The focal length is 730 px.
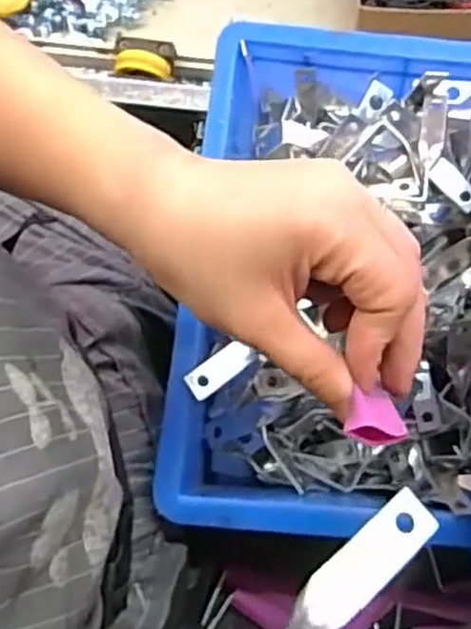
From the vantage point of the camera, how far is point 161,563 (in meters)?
0.435

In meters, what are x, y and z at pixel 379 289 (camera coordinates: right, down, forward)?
(0.049, -0.009, 0.243)

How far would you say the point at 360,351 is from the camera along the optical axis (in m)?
0.258

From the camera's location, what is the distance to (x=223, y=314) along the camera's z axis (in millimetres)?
260

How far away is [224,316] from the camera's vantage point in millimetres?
261

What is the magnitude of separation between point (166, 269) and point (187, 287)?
0.033ft

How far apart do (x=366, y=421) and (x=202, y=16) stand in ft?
1.853

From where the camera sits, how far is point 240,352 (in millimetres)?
428

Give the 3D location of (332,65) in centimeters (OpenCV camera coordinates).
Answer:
(6.4, -16.5, 45.9)

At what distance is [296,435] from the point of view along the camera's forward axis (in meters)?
0.462

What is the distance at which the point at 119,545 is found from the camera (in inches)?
15.51

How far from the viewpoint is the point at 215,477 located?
476mm

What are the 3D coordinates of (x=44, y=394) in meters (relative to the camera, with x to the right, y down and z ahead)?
(-0.071, 0.029, 0.297)

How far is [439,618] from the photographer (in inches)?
20.58

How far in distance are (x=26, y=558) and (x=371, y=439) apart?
0.126 m
